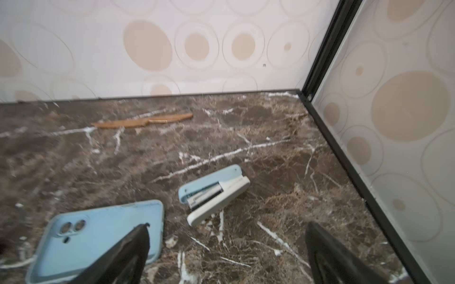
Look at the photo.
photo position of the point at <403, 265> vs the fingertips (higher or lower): Lower
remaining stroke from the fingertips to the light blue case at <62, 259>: 6 centimetres
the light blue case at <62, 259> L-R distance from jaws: Left: 21 centimetres
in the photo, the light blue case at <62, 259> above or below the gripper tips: Below
